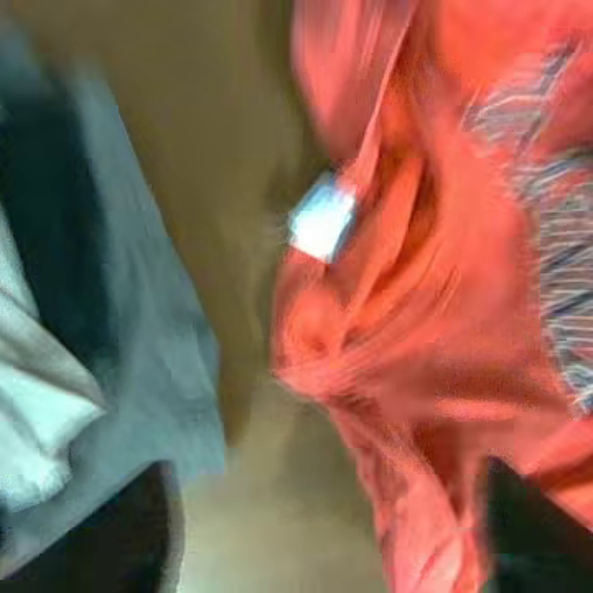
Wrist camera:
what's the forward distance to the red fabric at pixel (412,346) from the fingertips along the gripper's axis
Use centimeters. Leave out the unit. 19.2
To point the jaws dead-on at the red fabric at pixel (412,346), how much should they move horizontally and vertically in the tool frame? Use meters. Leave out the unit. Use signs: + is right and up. (+0.047, -0.088)
